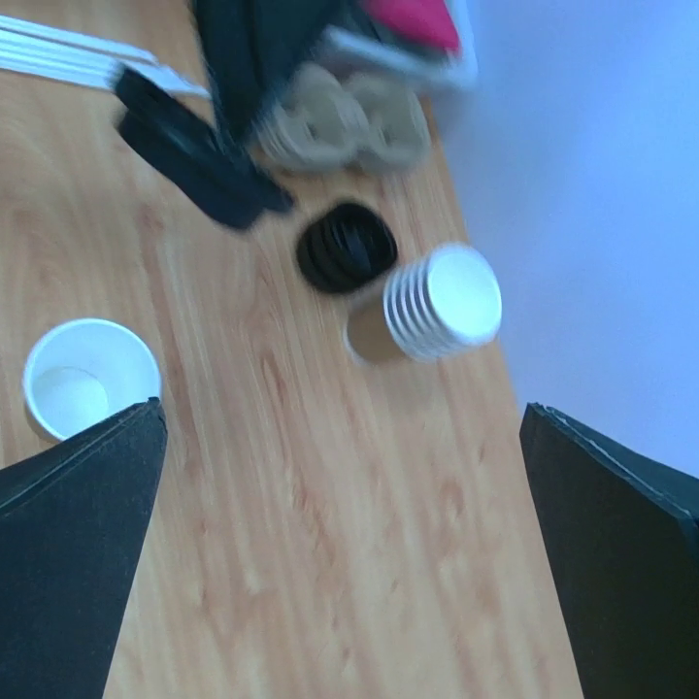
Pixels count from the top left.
I need to know whether the cup at (92,370) is less than 22 cm from the hand's fingertips.
Answer:
No.
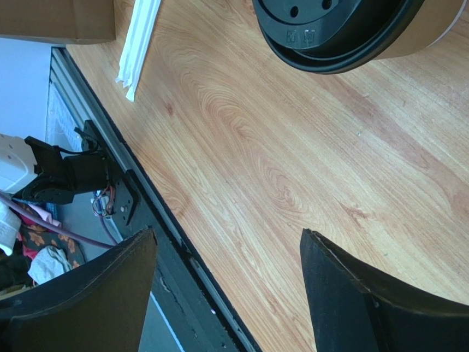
I need to know whether the lid is less than 20 cm from the hand's fingertips.
Answer:
Yes.
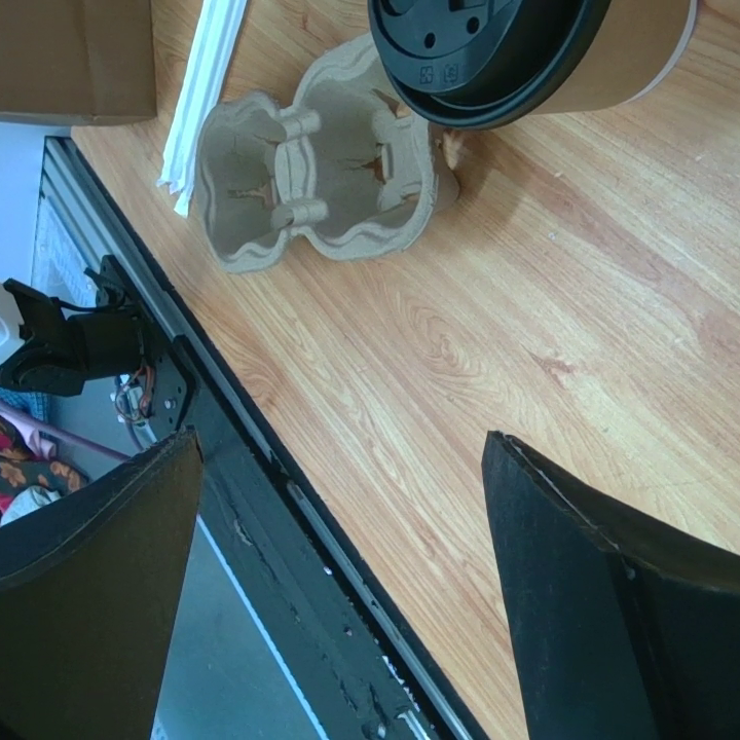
I need to know whether the lid is less than 8.8 cm from the hand's fingertips.
Answer:
No.
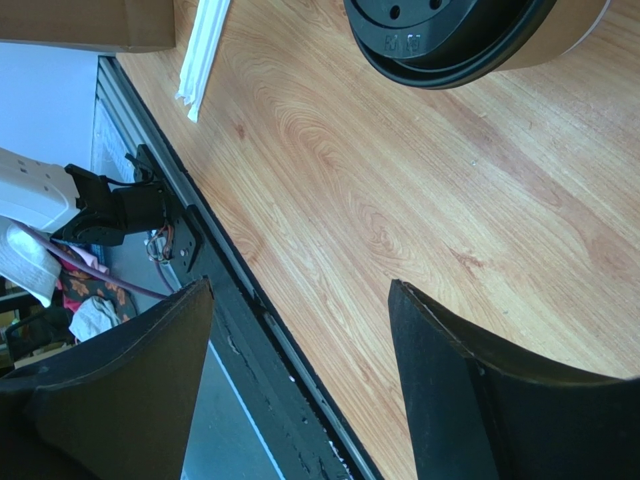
I need to know whether the lid is less than 6 cm from the hand's fingertips.
Answer:
No.
